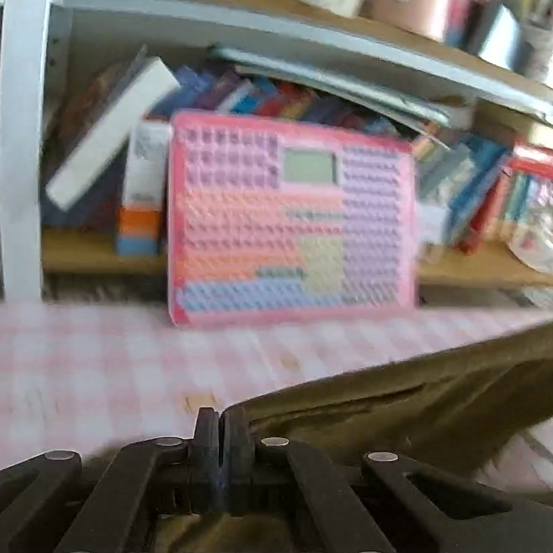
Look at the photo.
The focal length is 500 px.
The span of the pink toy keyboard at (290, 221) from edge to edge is 8 inches.
